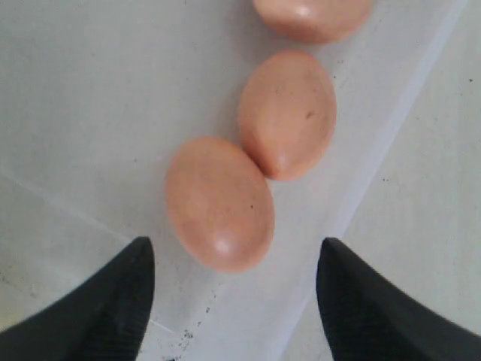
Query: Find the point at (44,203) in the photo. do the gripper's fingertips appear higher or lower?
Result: lower
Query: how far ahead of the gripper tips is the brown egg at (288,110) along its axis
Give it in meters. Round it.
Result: about 0.04 m
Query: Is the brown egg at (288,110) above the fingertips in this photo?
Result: yes
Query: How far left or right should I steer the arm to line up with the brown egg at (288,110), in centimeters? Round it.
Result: right: 2 cm
